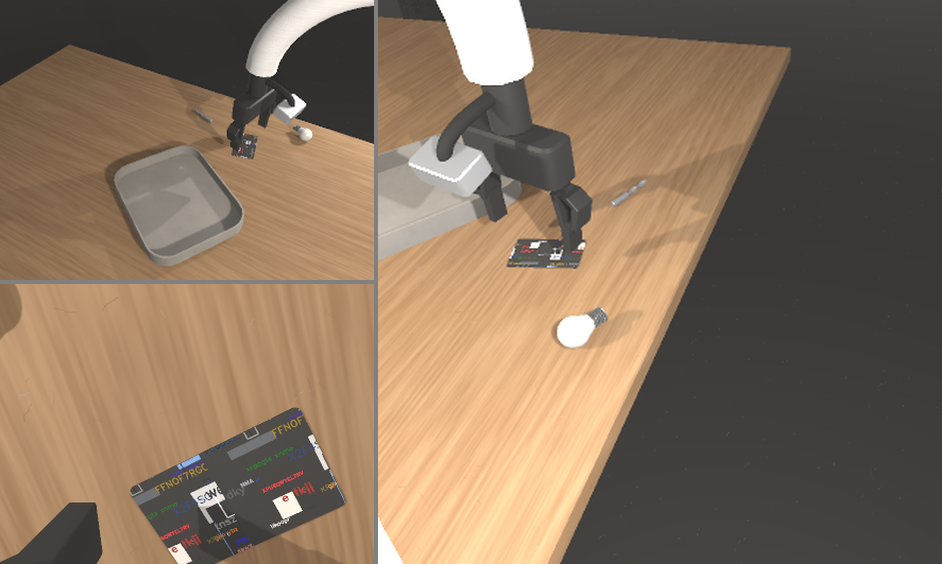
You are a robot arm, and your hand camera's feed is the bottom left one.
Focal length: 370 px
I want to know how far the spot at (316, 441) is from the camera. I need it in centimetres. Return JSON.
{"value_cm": 15.5}
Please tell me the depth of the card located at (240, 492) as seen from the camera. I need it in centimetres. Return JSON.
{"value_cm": 16.7}
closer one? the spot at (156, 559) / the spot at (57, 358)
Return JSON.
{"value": "spot at (57, 358)"}
